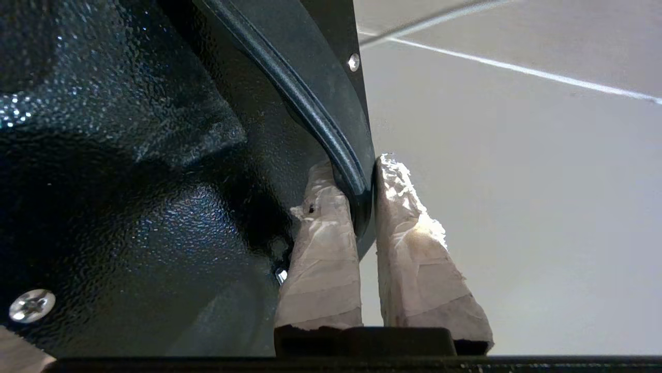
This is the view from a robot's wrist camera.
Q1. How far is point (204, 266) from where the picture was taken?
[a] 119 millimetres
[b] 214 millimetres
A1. [a]

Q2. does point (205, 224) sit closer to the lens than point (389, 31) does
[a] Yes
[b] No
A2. [a]

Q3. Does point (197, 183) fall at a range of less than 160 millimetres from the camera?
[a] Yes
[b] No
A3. [a]

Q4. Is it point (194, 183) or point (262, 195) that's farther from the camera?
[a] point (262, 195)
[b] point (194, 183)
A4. [a]

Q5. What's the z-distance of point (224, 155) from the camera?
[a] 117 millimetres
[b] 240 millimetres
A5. [a]

